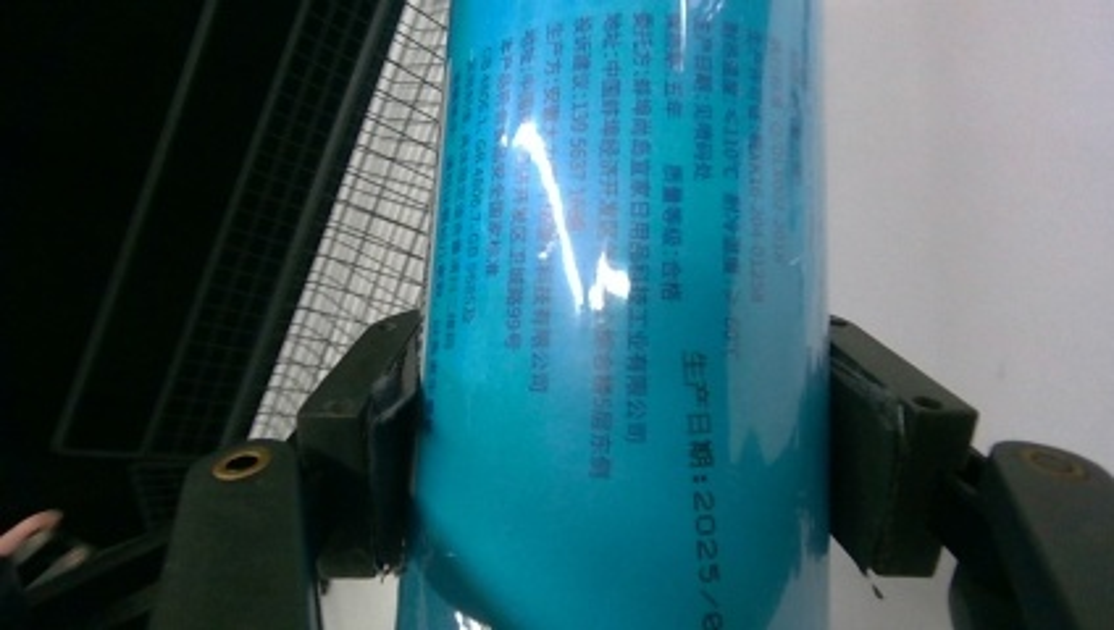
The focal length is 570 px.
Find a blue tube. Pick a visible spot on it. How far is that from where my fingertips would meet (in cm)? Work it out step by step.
Where the fingertips would meet: pixel (601, 347), depth: about 11.2 cm
Blue tube: pixel (621, 481), depth: about 6.1 cm
Forward = object depth - fingertip depth = 6.1 - 11.2 = -5.1 cm
Right of the fingertips: about -0.2 cm
Down from the fingertips: about 1.1 cm
Total distance = sqrt(forward^2 + right^2 + down^2) = sqrt((-5.1)^2 + (-0.2)^2 + 1.1^2) = 5.2 cm
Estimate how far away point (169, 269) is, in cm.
55.6
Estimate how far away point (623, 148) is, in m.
0.064
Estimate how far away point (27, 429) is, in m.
0.571
